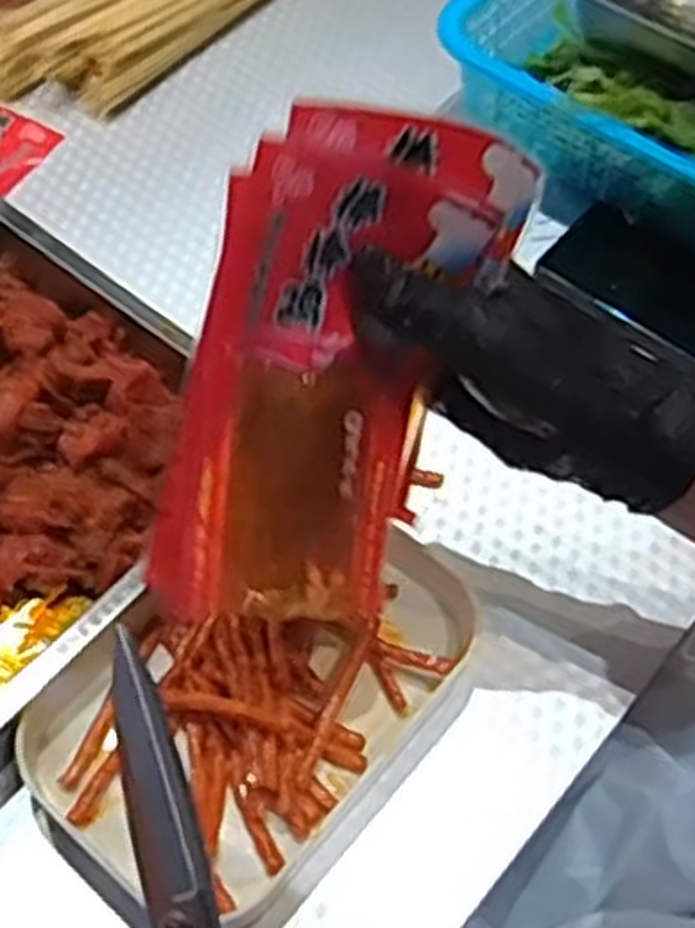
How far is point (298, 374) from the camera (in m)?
0.363
